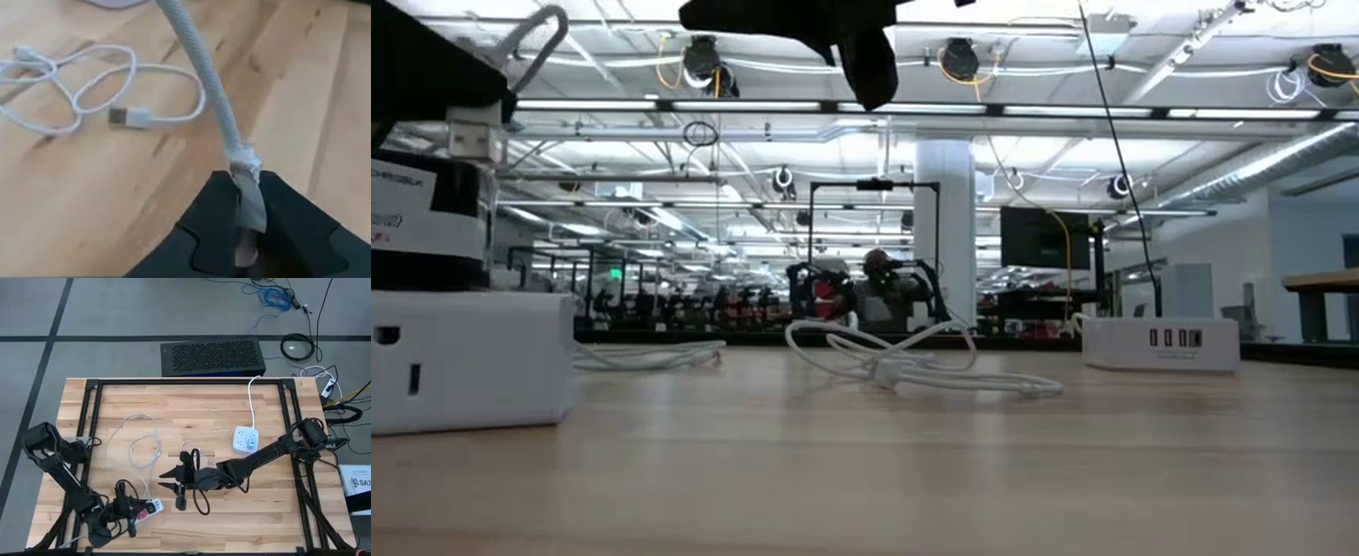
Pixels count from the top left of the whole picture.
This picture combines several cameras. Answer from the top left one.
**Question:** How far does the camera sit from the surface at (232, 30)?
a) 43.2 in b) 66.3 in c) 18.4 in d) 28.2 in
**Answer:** c)

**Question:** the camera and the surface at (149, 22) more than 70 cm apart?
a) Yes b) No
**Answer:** b)

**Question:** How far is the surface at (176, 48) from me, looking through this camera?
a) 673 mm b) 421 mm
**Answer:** b)

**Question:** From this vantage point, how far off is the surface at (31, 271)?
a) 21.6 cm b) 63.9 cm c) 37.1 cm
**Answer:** a)

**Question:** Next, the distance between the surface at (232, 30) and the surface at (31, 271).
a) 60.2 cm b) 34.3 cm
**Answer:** b)

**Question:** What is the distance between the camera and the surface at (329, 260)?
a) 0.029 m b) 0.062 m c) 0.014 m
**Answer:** b)

